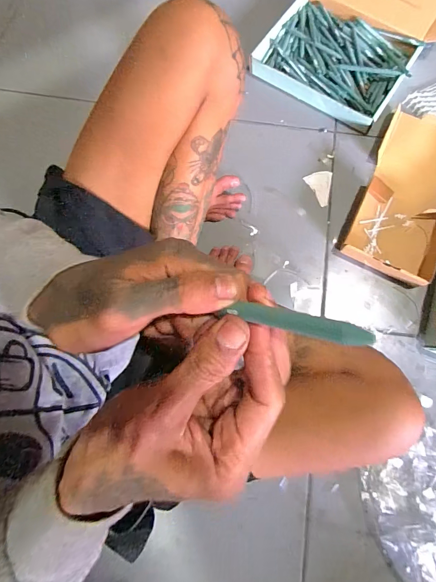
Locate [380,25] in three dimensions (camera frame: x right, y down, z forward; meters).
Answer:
(0.364, -0.599, 0.564)

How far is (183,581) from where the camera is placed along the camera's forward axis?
23.31 inches

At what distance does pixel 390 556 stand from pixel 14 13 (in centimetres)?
146.1

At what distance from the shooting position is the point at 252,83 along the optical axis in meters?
0.630

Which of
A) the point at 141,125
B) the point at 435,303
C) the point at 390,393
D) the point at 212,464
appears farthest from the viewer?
the point at 435,303

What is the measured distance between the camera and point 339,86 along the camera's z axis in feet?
1.917

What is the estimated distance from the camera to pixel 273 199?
24.31 inches

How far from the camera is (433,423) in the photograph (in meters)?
0.529

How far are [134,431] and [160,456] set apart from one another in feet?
0.062

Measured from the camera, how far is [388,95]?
0.557 metres

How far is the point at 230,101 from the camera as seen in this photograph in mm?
357

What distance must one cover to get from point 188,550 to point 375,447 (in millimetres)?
367

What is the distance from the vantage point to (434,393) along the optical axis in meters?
0.540

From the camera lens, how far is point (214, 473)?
0.190 meters

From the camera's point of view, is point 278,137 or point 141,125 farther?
point 278,137

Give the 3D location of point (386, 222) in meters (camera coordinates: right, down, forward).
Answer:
(0.333, -0.140, 0.574)

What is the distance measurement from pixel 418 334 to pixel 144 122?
1.783 ft

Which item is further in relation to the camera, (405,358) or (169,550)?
(169,550)

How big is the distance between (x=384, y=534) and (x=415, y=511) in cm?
5.4

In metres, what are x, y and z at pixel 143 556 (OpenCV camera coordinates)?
(-0.093, 0.373, 0.620)

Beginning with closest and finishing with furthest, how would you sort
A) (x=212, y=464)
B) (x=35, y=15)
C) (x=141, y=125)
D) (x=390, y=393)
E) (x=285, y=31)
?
(x=212, y=464), (x=141, y=125), (x=390, y=393), (x=285, y=31), (x=35, y=15)

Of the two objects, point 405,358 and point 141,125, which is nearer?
point 141,125

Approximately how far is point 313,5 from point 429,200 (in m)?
0.531
